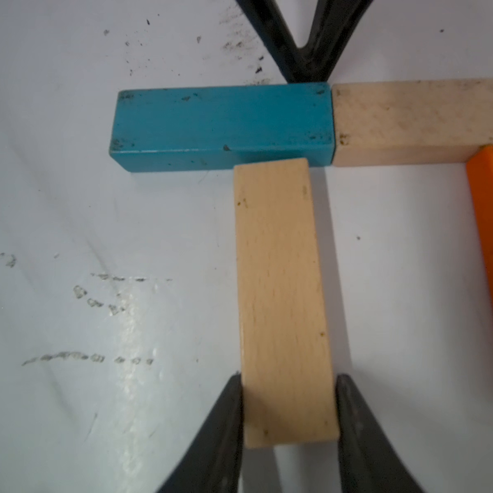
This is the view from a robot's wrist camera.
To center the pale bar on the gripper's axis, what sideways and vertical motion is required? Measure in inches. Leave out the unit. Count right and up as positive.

-0.1, 1.1

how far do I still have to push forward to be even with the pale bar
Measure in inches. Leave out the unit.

0.4

